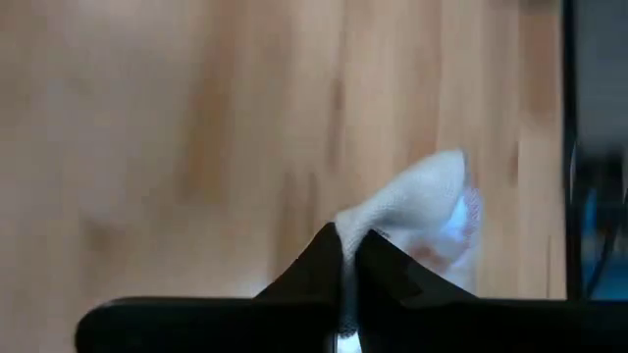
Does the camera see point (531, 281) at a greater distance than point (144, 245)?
yes
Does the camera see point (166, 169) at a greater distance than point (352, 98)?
no
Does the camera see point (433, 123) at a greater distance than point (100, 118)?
yes
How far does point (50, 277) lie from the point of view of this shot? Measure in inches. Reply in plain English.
The camera is 8.3 inches from point (50, 277).
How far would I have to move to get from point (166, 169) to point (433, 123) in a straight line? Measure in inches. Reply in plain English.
About 9.0 inches apart.
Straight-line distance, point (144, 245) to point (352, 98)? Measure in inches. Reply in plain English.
That's roughly 7.9 inches.
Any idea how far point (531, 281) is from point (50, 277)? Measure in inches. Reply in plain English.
Best guess: 15.1 inches.
